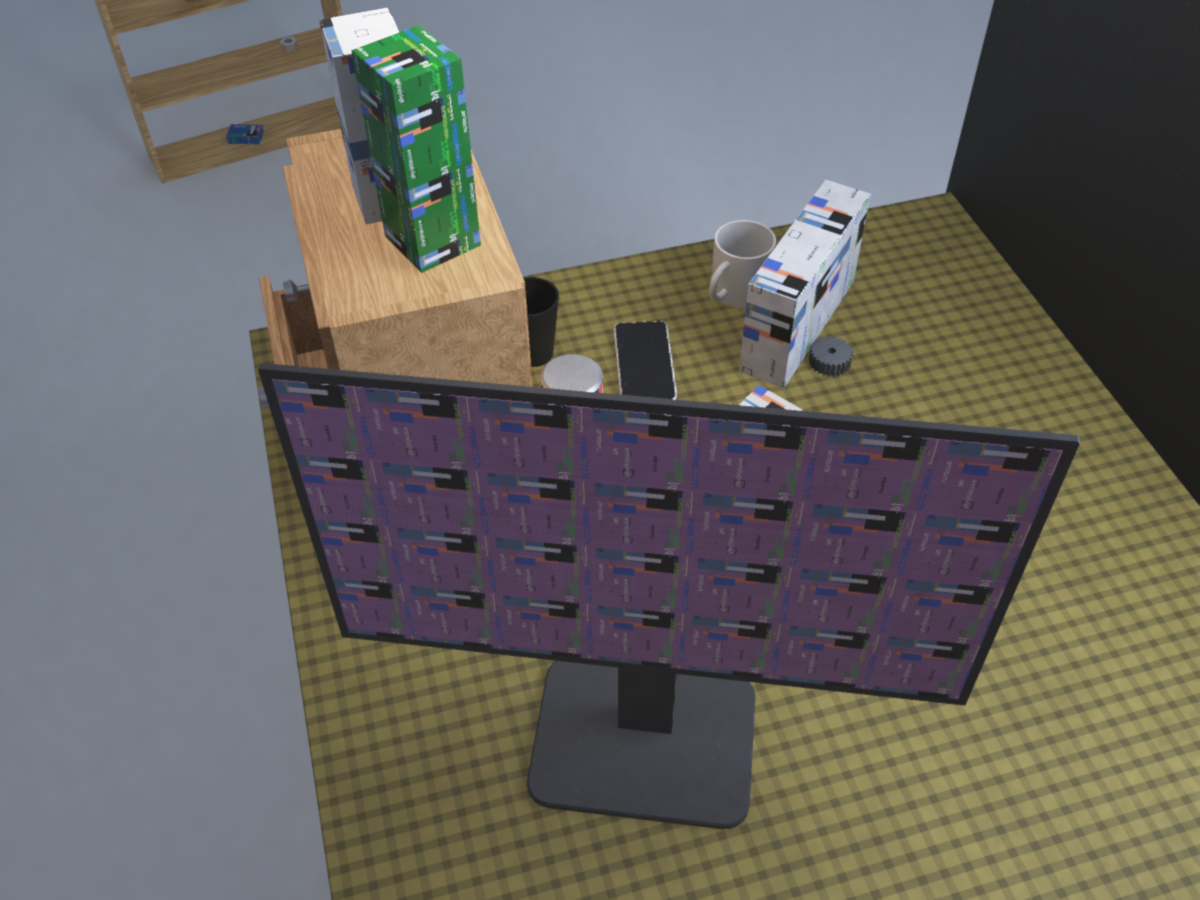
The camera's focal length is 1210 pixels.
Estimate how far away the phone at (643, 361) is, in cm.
161.3
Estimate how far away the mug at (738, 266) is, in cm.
166.9
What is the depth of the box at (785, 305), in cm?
158.0
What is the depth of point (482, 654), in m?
1.301
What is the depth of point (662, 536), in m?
0.963
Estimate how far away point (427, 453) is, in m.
0.923
